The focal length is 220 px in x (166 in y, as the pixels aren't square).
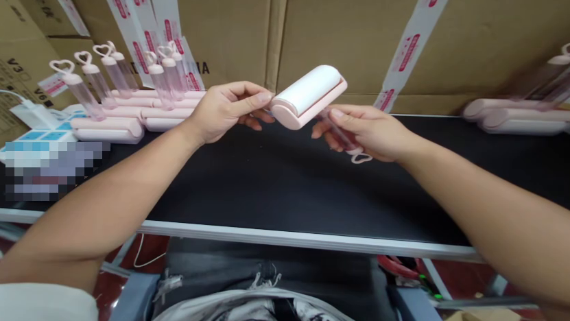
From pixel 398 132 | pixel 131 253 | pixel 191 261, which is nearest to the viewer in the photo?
pixel 398 132

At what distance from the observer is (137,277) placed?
377mm

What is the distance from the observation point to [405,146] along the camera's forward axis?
0.947 ft

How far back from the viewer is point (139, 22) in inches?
13.30

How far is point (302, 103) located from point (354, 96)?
1.052 ft

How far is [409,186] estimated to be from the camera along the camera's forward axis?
39.6 centimetres

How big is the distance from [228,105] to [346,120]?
5.84 inches

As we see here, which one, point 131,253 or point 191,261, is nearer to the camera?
point 191,261

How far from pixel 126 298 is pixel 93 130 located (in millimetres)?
389

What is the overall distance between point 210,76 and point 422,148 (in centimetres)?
42.0

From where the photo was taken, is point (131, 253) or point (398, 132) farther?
point (131, 253)

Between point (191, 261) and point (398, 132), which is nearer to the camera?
point (398, 132)

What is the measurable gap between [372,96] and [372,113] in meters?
0.28

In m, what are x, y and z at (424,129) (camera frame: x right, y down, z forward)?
(0.349, -0.109, 0.652)

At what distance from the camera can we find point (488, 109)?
542 mm

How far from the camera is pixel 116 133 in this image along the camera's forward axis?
1.100 feet

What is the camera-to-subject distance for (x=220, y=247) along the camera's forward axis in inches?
17.93

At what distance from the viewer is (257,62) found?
434 millimetres

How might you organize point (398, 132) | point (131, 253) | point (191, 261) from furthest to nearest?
point (131, 253) → point (191, 261) → point (398, 132)

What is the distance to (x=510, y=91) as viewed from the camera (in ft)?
1.78

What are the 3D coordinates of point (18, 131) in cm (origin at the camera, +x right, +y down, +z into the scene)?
(-51.7, -7.3, 32.1)

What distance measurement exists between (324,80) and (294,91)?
49mm

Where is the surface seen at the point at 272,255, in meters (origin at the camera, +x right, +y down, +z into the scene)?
(-0.032, 0.258, 0.469)
